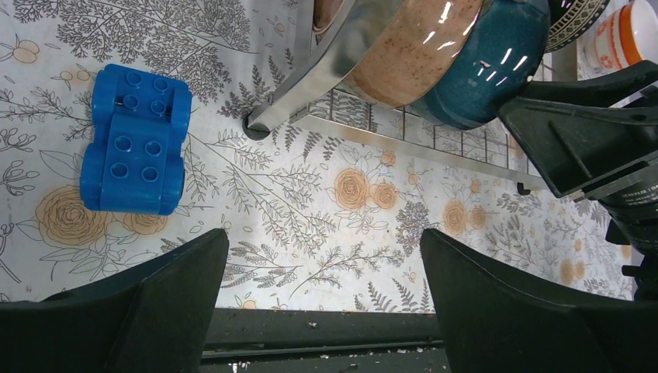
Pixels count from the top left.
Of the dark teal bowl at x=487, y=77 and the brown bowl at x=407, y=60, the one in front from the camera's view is the brown bowl.
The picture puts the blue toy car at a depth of 20 cm.
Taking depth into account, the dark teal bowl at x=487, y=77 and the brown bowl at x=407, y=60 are 7 cm apart.
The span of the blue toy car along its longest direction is 9 cm.
